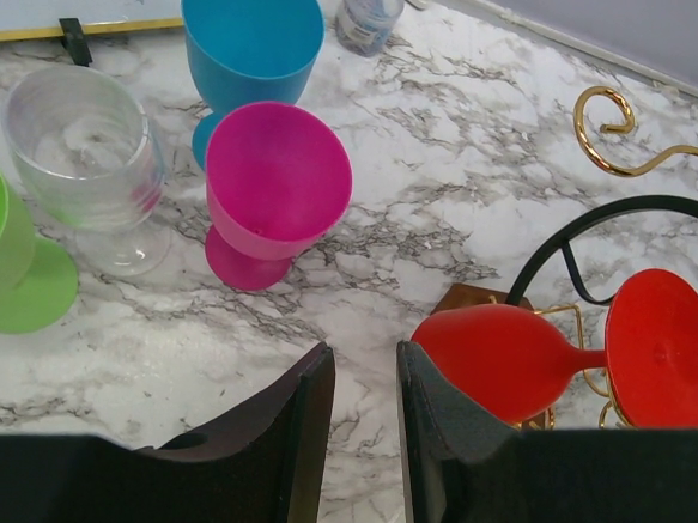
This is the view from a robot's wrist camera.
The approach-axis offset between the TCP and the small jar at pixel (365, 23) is 41 centimetres.
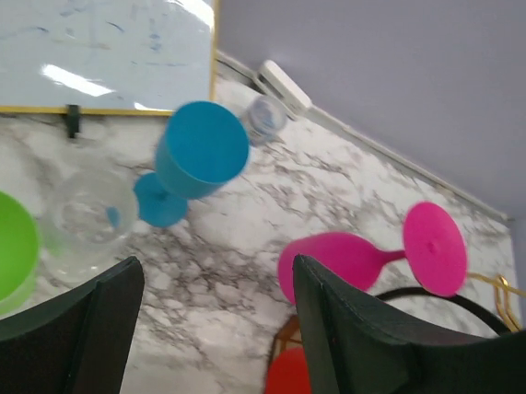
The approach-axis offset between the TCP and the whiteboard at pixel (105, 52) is 33 centimetres.
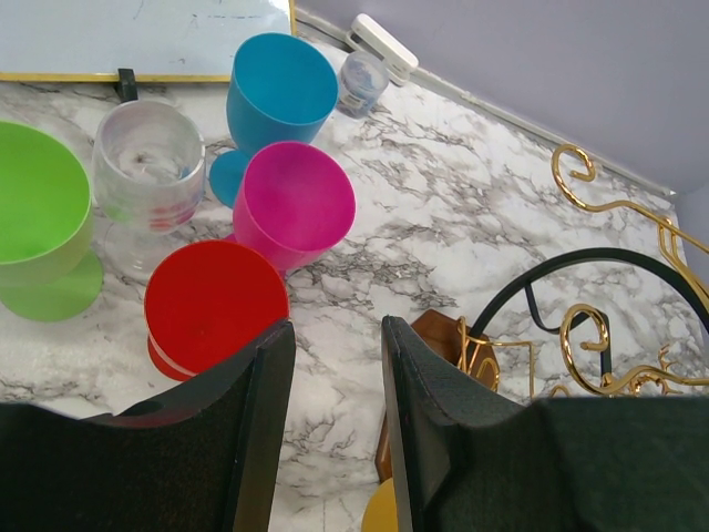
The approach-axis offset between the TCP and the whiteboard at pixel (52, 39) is 32 centimetres.
